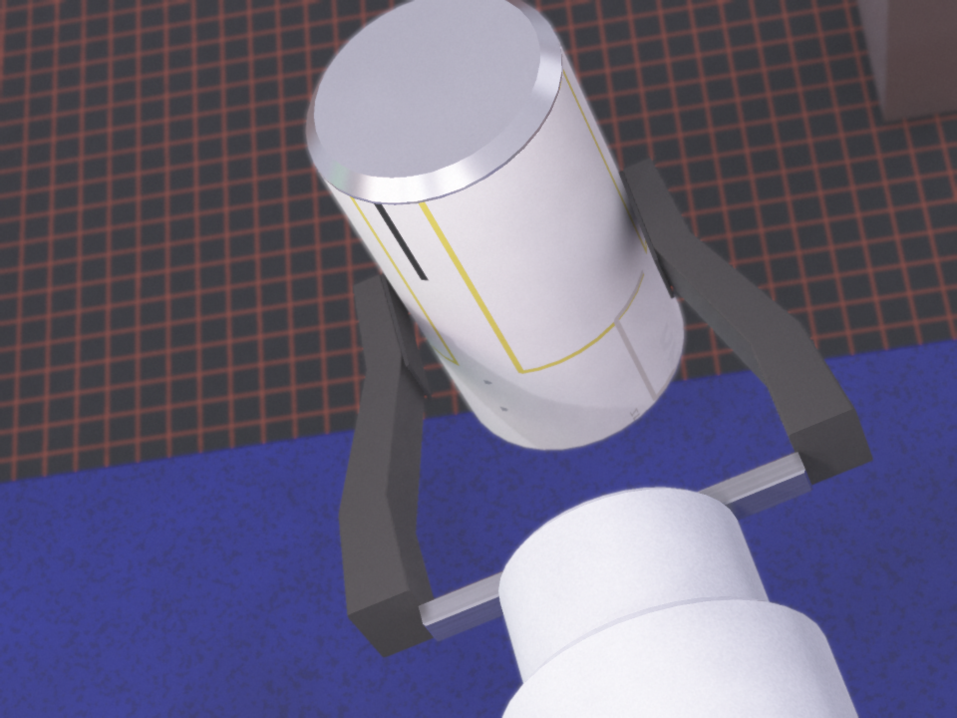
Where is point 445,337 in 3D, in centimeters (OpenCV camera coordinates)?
(-0.9, -0.6, 50.8)

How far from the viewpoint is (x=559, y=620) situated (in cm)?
41.6

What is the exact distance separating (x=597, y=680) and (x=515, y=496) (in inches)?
13.62

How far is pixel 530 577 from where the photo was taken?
16.82 inches

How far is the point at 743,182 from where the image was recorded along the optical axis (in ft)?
5.668

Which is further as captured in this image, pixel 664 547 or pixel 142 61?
pixel 142 61

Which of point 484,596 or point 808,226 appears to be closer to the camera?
point 484,596

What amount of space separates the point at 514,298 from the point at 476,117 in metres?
0.051

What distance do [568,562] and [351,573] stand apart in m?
0.063

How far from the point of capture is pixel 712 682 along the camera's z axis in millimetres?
386

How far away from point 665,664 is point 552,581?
40mm

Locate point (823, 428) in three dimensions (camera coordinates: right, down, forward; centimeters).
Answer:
(7.8, 1.6, 44.0)

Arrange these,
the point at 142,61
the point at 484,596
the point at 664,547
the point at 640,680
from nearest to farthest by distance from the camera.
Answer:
1. the point at 640,680
2. the point at 664,547
3. the point at 484,596
4. the point at 142,61

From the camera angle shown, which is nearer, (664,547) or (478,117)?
(664,547)

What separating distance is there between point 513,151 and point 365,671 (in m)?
0.313

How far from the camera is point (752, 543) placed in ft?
2.342

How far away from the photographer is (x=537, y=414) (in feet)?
1.730

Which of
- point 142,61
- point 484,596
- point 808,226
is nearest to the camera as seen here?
point 484,596

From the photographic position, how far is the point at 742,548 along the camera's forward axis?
432mm

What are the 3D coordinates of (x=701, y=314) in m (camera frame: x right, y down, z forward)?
(0.055, -0.011, 0.487)

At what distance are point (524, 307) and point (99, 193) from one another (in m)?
1.406

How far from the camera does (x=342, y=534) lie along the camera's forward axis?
18.40 inches

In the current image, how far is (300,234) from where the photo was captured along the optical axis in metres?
1.779
